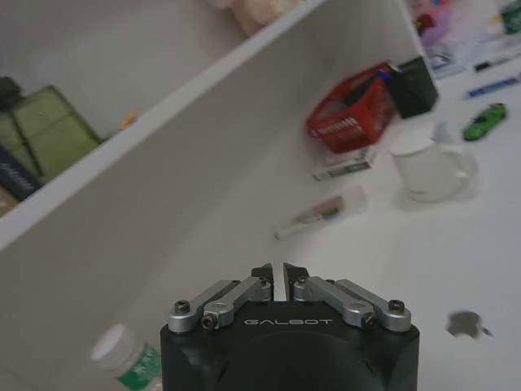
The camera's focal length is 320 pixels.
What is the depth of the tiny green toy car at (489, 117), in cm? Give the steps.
True span ~ 8.4 cm
Endpoints: (464, 138), (505, 106)
Span in pixels = sqrt((505 - 464)**2 + (138 - 106)**2) = 52 px
Distance from the camera = focal length * true span / span in pixels = 320 * 8.4 / 52 = 51.7 cm
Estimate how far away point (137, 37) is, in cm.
57.3
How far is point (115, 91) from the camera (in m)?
0.538
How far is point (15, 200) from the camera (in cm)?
28.8
